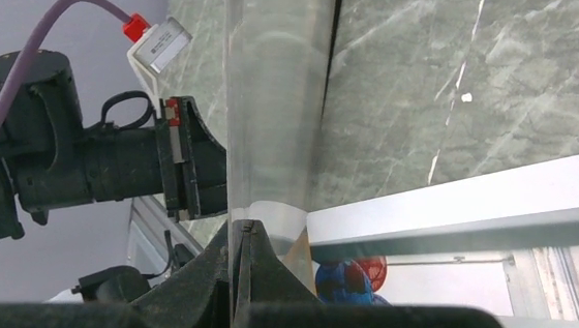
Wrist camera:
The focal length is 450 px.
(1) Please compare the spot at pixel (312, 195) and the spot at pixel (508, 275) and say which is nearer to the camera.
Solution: the spot at pixel (508, 275)
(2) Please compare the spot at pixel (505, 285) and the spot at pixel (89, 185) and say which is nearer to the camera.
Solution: the spot at pixel (505, 285)
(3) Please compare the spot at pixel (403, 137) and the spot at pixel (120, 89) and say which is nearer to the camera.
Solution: the spot at pixel (403, 137)
